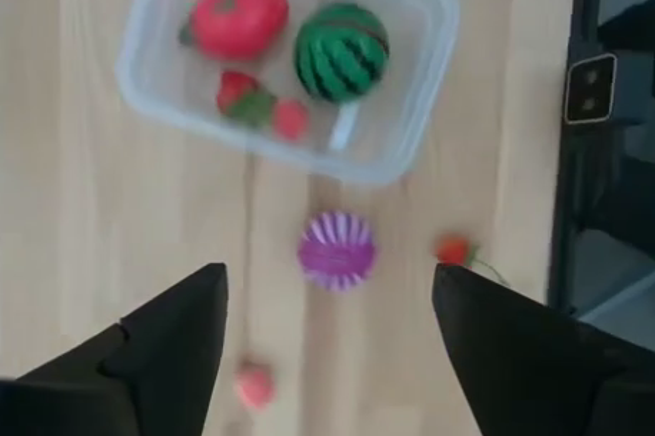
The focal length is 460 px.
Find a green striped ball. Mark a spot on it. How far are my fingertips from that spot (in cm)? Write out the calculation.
Where the fingertips would meet: pixel (335, 288), depth ≈ 11.0 cm
Green striped ball: pixel (342, 50), depth ≈ 28.6 cm
Ahead = object depth - fingertip depth = 28.6 - 11.0 = 17.6 cm
Right of the fingertips ≈ 2.1 cm
Down from the fingertips ≈ -11.6 cm
Total distance = √(ahead² + right² + down²) = √(17.6² + 2.1² + (-11.6)²) = 21.2 cm
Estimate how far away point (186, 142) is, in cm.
34.3
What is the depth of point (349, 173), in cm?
34.5
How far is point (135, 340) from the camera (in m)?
0.068
